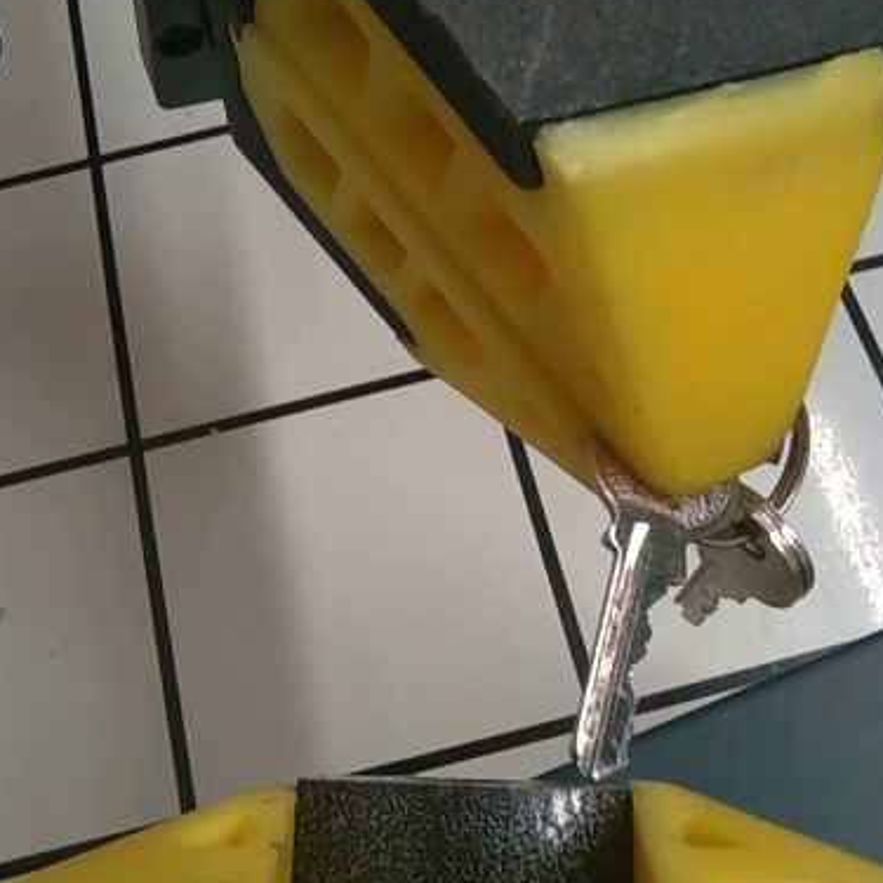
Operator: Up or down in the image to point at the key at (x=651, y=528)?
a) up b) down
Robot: a
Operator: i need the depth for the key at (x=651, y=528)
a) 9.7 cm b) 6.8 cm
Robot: a
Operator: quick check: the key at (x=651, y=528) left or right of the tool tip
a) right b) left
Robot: a
